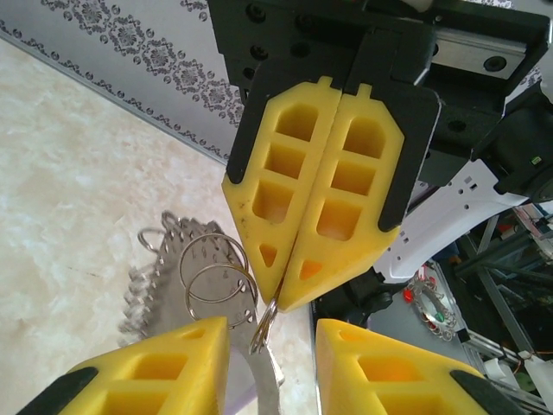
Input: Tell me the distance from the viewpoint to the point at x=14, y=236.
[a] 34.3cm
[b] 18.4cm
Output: [a]
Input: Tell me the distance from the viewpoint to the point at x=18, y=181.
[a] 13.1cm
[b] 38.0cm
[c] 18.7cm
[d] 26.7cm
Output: [b]
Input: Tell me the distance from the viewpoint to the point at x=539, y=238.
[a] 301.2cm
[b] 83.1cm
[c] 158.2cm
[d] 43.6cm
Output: [a]
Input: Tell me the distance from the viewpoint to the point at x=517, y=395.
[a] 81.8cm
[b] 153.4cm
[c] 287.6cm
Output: [a]
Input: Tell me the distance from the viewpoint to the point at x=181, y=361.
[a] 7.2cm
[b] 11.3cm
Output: [a]
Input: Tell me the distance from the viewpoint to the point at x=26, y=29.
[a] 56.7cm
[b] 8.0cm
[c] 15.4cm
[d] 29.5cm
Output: [a]
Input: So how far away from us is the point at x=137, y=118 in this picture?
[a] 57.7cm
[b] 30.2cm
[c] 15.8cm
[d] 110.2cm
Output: [a]
